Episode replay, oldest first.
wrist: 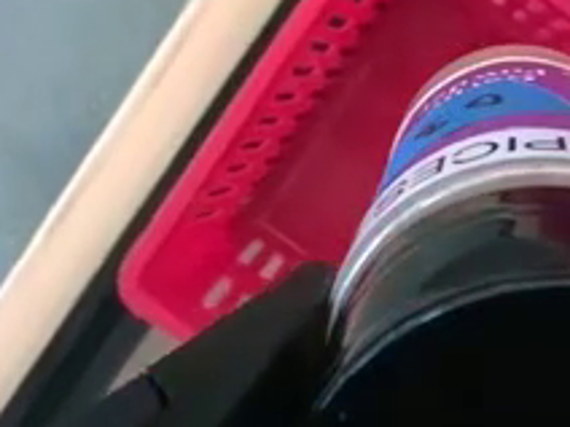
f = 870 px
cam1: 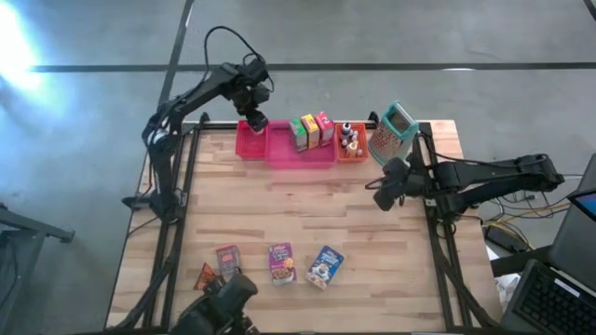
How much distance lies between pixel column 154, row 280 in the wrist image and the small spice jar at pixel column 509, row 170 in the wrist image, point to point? 5.1 inches
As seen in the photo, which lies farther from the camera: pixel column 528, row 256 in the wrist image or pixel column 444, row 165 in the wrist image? Pixel column 444, row 165 in the wrist image
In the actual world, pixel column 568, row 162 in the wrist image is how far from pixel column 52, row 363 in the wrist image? 8.2 inches
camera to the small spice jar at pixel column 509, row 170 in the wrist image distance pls 3.4 inches
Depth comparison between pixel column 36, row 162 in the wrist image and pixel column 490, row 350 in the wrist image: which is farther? Pixel column 36, row 162 in the wrist image
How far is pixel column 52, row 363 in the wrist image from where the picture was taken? 10.6 inches
